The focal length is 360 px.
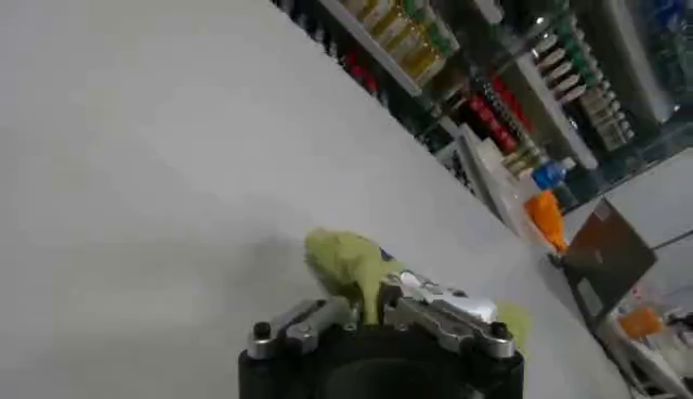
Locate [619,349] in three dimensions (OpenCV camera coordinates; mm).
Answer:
(804, 429, 1047)

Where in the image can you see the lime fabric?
[341, 261]

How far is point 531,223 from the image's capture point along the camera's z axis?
3.903ft

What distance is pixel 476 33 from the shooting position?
129.1 cm

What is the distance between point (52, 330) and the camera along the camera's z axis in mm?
128

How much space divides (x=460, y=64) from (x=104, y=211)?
4.348 ft

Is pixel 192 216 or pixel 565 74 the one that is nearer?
pixel 192 216

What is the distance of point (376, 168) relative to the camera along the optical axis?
0.437 meters

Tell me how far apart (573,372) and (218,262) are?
651mm

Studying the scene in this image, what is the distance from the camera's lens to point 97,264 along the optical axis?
151mm

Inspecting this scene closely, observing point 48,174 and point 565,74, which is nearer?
point 48,174

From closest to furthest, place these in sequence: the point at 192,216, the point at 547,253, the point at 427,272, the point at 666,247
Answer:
the point at 192,216 < the point at 427,272 < the point at 547,253 < the point at 666,247

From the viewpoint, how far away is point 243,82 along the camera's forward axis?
12.46 inches

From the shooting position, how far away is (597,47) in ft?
5.013

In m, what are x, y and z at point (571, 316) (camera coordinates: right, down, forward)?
(0.534, 0.267, 0.847)

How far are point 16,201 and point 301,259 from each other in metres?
0.151

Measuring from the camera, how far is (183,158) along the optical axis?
21.8 centimetres

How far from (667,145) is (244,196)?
6.848 feet
